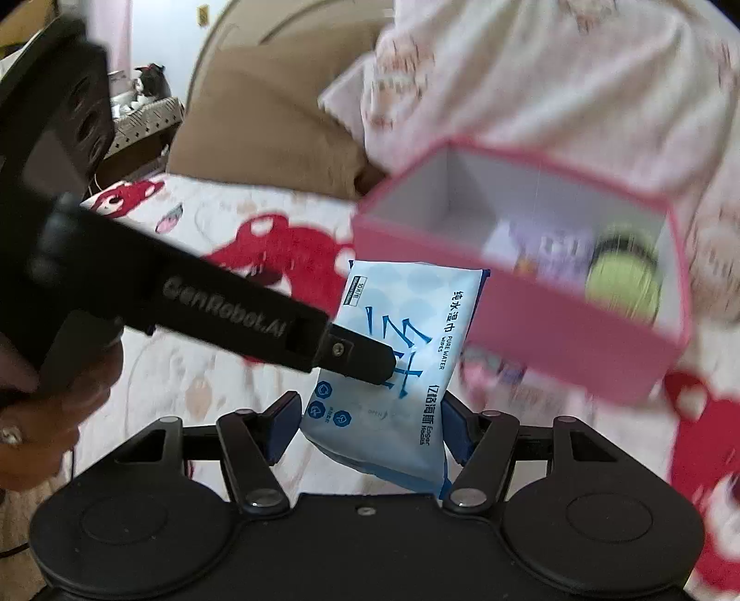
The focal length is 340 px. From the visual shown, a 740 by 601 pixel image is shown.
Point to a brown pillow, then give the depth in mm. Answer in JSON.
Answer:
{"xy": [268, 148], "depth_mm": 515}

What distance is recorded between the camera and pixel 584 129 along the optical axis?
291mm

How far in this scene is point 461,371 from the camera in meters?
0.289

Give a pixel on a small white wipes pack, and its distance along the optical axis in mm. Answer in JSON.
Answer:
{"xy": [385, 416], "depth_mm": 136}

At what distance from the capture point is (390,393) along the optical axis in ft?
0.457

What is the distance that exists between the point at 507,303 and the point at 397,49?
0.367m

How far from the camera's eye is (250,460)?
0.227 feet

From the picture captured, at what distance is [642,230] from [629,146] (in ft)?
0.320

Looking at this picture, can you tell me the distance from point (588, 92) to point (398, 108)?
24.2 cm

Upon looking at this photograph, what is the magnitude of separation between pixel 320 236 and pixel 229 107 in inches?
15.81

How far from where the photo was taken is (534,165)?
0.326m

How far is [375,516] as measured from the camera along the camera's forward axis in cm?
5.3

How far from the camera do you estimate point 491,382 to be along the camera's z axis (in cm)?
27.8

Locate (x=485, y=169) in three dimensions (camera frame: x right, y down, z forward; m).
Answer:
(0.139, -0.182, 0.370)

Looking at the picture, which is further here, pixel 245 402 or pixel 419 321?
pixel 245 402

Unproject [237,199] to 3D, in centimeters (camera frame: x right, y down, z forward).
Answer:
(-23.0, -21.3, 54.7)

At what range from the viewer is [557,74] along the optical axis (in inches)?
10.89

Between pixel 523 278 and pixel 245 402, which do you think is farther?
pixel 245 402
